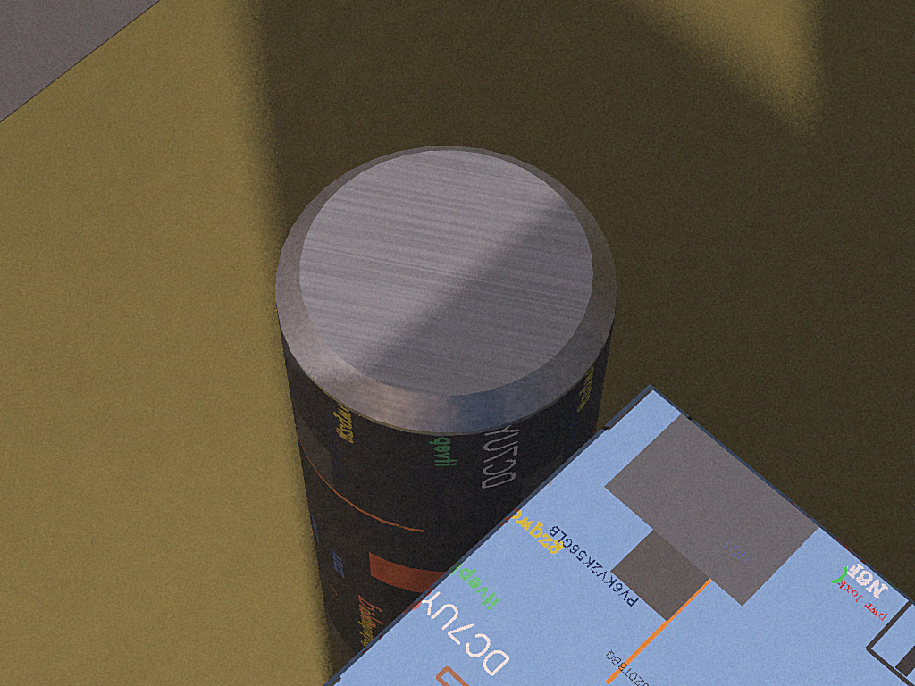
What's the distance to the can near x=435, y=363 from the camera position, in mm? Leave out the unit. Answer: 248
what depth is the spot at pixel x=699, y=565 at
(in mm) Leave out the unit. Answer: 196
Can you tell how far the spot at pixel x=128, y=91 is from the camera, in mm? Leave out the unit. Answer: 445
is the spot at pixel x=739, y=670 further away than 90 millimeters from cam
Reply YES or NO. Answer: YES
